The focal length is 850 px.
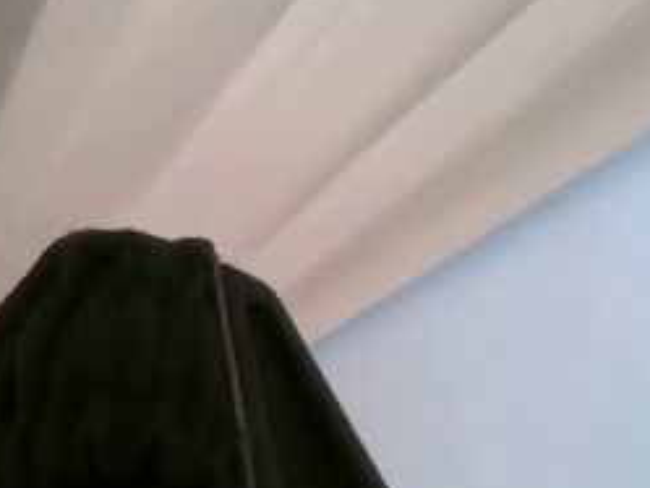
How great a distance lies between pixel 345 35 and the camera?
0.739 metres

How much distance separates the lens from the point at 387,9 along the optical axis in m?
0.719

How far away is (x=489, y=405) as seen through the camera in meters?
1.038

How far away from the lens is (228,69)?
757 mm

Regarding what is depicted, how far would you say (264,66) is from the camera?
757mm

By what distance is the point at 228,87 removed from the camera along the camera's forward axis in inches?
30.41

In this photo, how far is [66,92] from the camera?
761 mm

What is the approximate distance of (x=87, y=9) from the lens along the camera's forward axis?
0.693m
